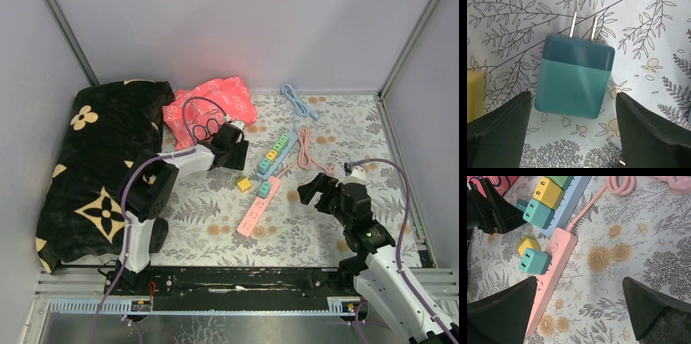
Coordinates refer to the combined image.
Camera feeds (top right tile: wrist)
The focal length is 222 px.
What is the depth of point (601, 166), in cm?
16.8
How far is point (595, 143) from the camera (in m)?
0.164
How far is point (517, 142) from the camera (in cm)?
11.7
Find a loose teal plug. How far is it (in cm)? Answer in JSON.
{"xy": [574, 73], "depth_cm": 12.5}
